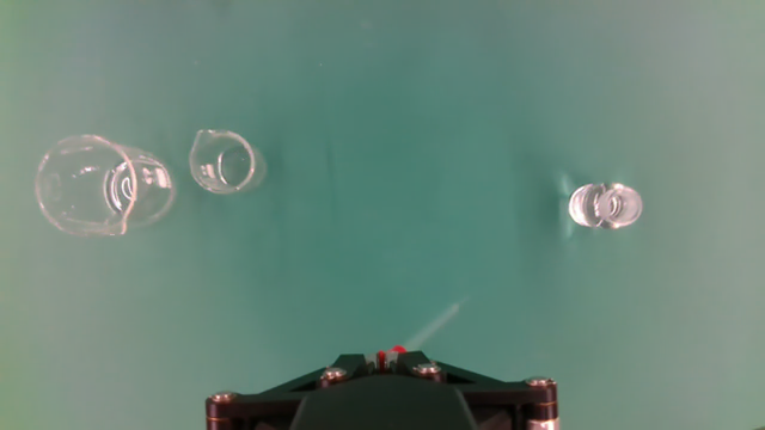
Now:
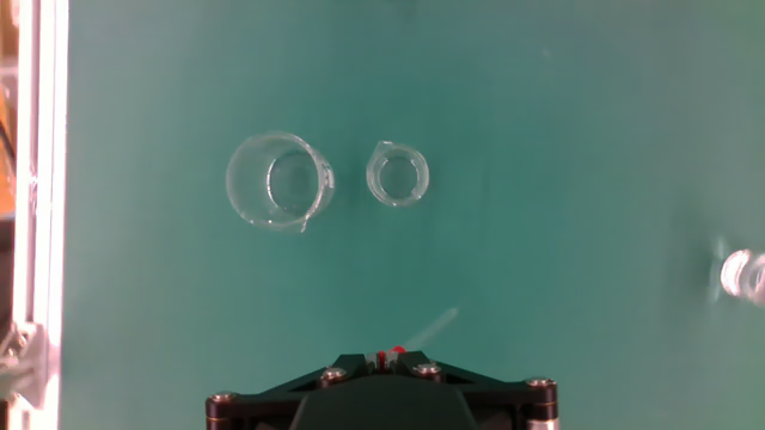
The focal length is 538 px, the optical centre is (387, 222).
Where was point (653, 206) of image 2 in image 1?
[492, 152]
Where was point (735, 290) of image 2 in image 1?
[587, 221]
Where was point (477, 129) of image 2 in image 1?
[308, 103]
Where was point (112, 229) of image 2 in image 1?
out of view
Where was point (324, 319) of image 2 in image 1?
[185, 322]
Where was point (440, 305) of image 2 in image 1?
[302, 286]
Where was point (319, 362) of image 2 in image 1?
[188, 367]
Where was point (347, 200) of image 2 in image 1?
[187, 195]
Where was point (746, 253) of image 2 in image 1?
[591, 185]
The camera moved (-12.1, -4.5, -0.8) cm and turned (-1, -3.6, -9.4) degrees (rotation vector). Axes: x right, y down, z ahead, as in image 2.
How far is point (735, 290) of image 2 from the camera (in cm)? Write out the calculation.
In image 1: (587, 221)
Lens distortion: small
Without the rotation = (587, 221) rotated by (1, 3.6, 9.4) degrees = (624, 248)
Shift in x = 624 − 735 = -111 px
Pixels from centre = 624 − 387 = 237 px
Depth = (focal length × move right − pixels from centre × move ahead) / shift = (538 × (-12.1) − 237 × (-0.8)) / (-111) = (-6509.8 − (-189.6)) / (-111) = -6320.2 / (-111) = 56.9 cm
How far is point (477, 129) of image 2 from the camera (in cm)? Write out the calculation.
In image 1: (308, 103)
Lens distortion: small
Without the rotation = (308, 103) rotated by (1, 3.6, 9.4) degrees = (363, 85)
Shift in x = 363 − 477 = -114 px
Pixels from centre = 363 − 387 = -24 px
Depth = (focal length × move right − pixels from centre × move ahead) / shift = (538 × (-12.1) − (-24) × (-0.8)) / (-114) = (-6509.8 − 19.2) / (-114) = -6529 / (-114) = 57.3 cm
